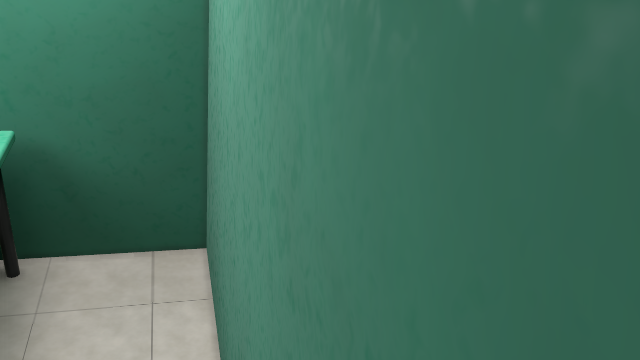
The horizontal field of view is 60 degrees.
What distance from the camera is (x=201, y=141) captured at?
2741 millimetres

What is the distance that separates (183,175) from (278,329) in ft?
6.124

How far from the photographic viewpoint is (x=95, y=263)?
2.837m

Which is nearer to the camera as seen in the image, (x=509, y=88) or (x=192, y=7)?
(x=509, y=88)

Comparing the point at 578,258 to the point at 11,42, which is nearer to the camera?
the point at 578,258

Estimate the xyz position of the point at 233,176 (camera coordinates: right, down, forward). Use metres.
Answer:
(-0.267, -0.011, 1.721)

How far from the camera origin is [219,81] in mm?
2074

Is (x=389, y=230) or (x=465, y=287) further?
(x=389, y=230)

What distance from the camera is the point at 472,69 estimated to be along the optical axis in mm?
371

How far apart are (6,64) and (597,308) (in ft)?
8.549

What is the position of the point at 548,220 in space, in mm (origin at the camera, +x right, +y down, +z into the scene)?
(124, 22, 301)

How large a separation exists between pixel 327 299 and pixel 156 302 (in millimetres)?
2100

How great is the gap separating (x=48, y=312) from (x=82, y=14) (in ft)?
4.328

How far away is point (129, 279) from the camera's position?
275.6cm

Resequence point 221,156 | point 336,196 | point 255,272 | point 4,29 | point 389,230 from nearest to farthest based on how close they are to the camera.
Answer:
point 389,230, point 336,196, point 255,272, point 221,156, point 4,29

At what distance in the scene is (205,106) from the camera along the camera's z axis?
266.0 centimetres

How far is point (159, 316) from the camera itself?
2.552m

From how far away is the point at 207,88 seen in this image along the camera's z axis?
2.620 metres

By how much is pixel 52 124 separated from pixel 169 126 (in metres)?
0.512

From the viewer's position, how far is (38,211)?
8.881 ft

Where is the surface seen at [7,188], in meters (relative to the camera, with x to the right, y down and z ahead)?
(-1.467, 0.040, 2.614)

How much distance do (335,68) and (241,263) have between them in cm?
102.2

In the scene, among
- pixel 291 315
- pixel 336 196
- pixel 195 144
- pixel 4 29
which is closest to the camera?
pixel 336 196
